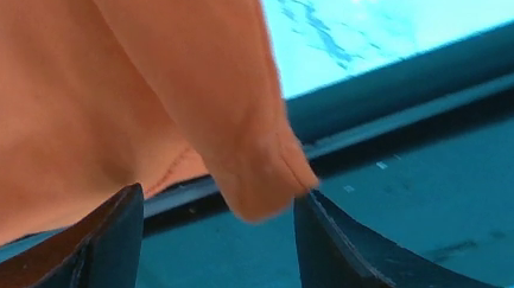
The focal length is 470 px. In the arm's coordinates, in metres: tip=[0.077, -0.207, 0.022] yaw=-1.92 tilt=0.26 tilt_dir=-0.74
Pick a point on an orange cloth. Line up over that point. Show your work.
Orange cloth: pixel (52, 44)
Spot straight below the gripper: (216, 196)
Gap right in the picture ≈ -0.044 m
Gap up in the picture ≈ 0.048 m
Picture right, in the arm's axes = (cos(yaw), sin(yaw)) = (cos(-1.92), sin(-1.92)) = (-0.342, -0.940)
Picture up, in the arm's axes = (-sin(yaw), cos(yaw)) = (0.940, -0.342)
Move = gap right × picture right + gap up × picture up = -0.044 × (-0.342, -0.940) + 0.048 × (0.940, -0.342) = (0.060, 0.025) m
New position = tip + move = (0.077, -0.207) + (0.060, 0.025) = (0.137, -0.182) m
Length of the move = √(0.060² + 0.025²) = 0.065 m
Already lined up (within 0.02 m)? 0.065 ≥ 0.02, so no
